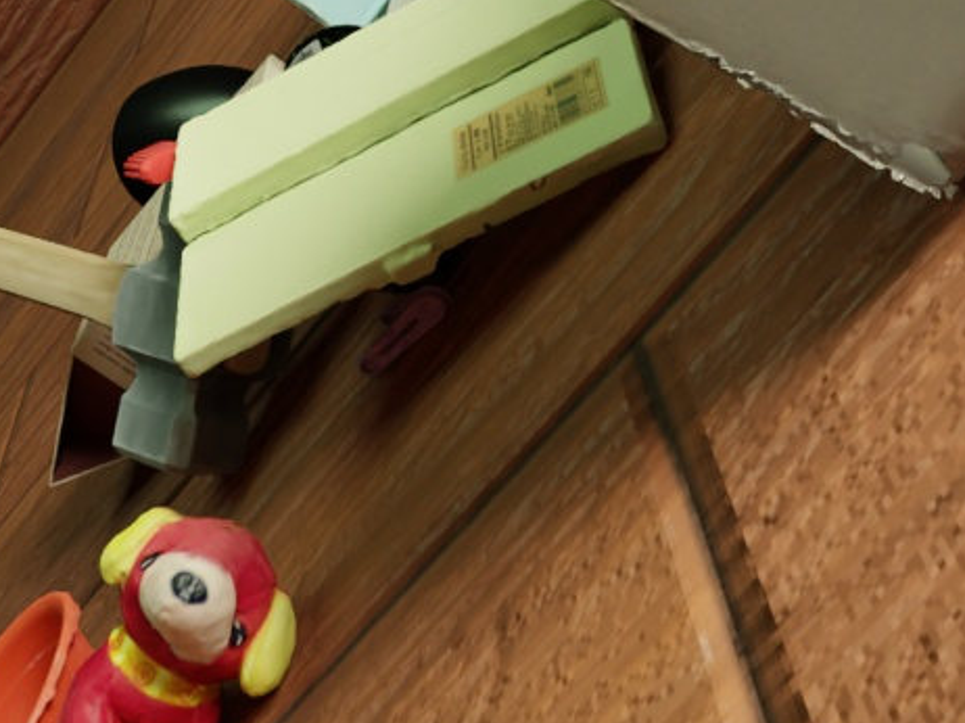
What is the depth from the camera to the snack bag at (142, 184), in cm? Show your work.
Edges: (223, 64), (150, 465)
True span parallel to the image plane ≈ 19.2 cm
Span in the image = √((223 - 150)² + (465 - 64)²) = 408 px
Focal length ≈ 1920 px
Depth = focal length · true span / span in the image = 1920 · 19.2 / 408 = 90.4 cm
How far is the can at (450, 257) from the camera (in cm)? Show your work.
Edges: (317, 27), (432, 288)
True span parallel to the image plane ≈ 11.2 cm
Span in the image = √((432 - 317)² + (288 - 27)²) = 285 px
Depth = focal length · true span / span in the image = 1920 · 11.2 / 285 = 75.5 cm
